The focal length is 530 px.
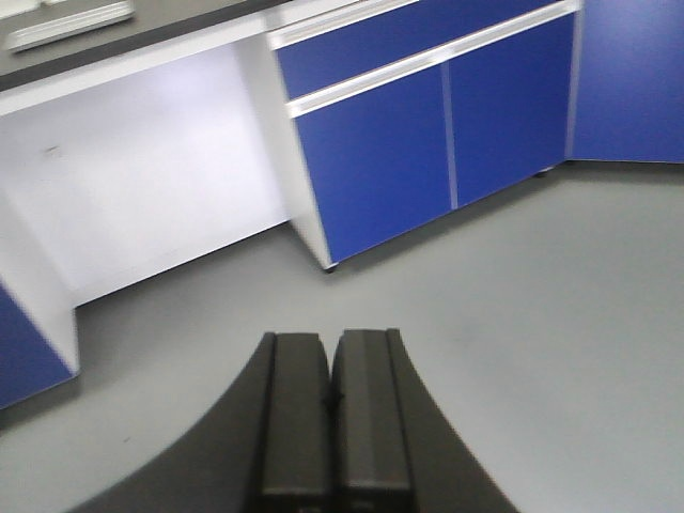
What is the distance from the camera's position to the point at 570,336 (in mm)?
1126

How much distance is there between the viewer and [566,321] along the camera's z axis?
1160 millimetres

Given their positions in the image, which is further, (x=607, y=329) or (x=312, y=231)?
(x=312, y=231)

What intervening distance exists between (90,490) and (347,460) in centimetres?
121.7

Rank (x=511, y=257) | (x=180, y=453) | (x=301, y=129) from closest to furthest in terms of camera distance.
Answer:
1. (x=180, y=453)
2. (x=301, y=129)
3. (x=511, y=257)

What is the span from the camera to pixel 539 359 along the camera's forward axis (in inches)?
43.09

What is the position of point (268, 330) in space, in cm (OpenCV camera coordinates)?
(-16.7, 25.1, 135.7)

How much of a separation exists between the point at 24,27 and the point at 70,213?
0.472 metres

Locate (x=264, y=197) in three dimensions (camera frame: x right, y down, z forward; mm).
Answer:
(-211, -111, 1606)

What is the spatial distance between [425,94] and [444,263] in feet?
1.449

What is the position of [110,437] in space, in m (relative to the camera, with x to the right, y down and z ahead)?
(-0.492, 0.451, 1.165)

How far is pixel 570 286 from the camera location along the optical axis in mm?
1237

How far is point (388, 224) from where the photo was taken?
4.542 ft

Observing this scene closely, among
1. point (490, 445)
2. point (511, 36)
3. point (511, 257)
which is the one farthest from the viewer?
point (511, 257)

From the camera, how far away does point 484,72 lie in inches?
50.01

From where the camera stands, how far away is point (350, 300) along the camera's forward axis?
1350 mm

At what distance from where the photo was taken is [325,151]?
1.194 meters

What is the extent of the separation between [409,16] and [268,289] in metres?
0.780

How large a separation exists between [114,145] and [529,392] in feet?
3.703

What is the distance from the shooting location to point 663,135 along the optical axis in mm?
1390

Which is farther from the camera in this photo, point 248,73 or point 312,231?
point 312,231

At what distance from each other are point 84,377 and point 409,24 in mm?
1148

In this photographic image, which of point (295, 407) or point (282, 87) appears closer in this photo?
point (295, 407)
